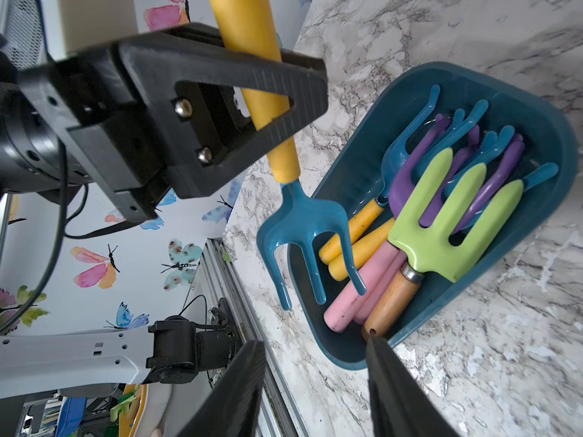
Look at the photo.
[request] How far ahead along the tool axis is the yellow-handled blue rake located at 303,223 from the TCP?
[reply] 3 inches along the approach axis.
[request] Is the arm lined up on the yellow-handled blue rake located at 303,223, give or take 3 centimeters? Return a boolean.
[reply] true
